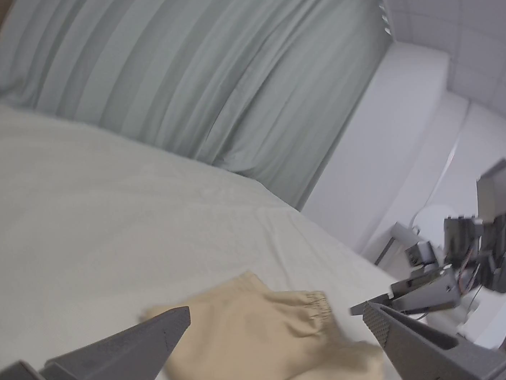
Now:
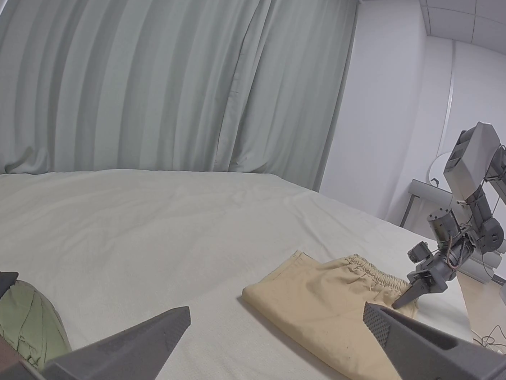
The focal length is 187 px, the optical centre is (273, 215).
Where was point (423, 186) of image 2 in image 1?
[405, 231]
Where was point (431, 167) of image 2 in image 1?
[416, 215]
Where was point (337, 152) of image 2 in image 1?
[329, 177]
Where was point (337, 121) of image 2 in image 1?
[337, 146]
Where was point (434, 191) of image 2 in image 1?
[414, 238]
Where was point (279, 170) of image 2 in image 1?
[266, 178]
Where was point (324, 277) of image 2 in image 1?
[270, 317]
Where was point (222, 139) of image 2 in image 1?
[215, 130]
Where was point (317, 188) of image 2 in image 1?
[299, 207]
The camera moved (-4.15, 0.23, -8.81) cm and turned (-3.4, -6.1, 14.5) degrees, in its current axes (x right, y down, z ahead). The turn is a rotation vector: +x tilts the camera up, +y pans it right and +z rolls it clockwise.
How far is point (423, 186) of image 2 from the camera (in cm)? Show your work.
In image 1: (405, 231)
Lens distortion: too large to triangulate
Depth: about 177.7 cm
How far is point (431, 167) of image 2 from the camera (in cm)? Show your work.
In image 1: (416, 215)
Lens distortion: too large to triangulate
Depth: about 185.3 cm
